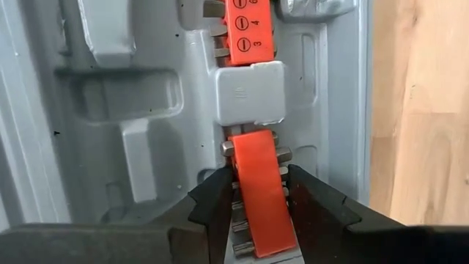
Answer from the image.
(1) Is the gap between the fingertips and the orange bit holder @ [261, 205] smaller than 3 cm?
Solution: Yes
